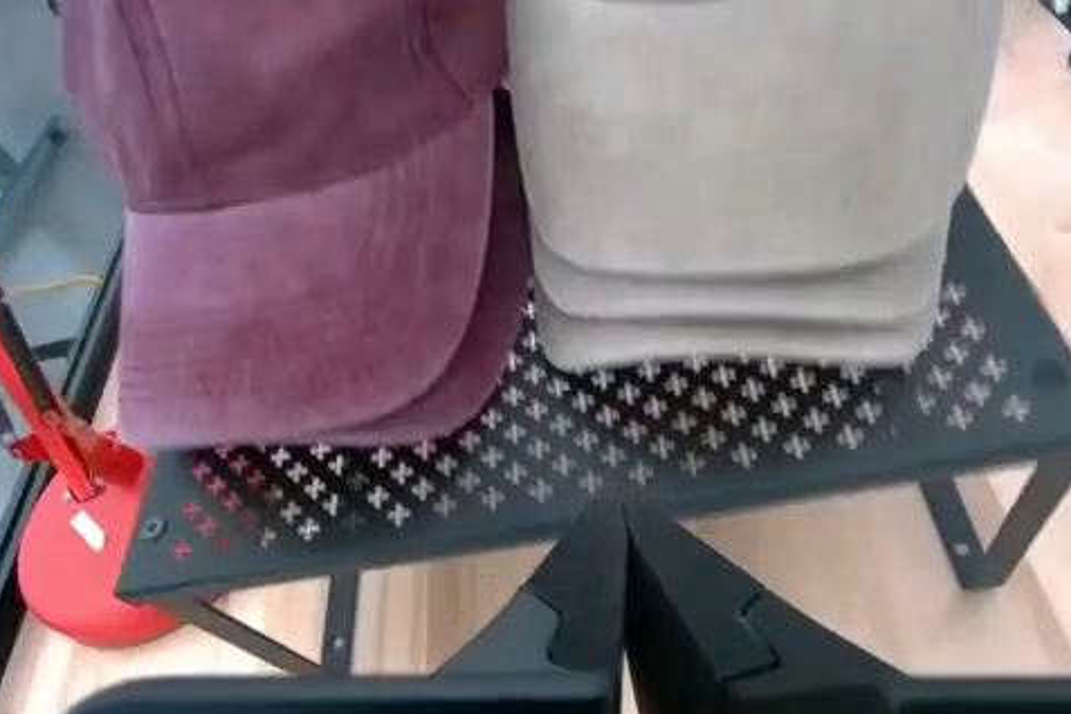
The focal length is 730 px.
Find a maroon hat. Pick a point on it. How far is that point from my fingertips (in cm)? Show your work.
Where the fingertips would meet: at (626, 538), depth ≈ 11.0 cm
Maroon hat: at (290, 113), depth ≈ 21.3 cm
Ahead = object depth - fingertip depth = 21.3 - 11.0 = 10.3 cm
Right of the fingertips ≈ -8.9 cm
Down from the fingertips ≈ -10.7 cm
Distance = √(ahead² + right² + down²) = √(10.3² + (-8.9)² + (-10.7)²) = 17.3 cm
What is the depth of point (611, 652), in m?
0.06
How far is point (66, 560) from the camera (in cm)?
40.3
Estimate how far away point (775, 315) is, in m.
0.19
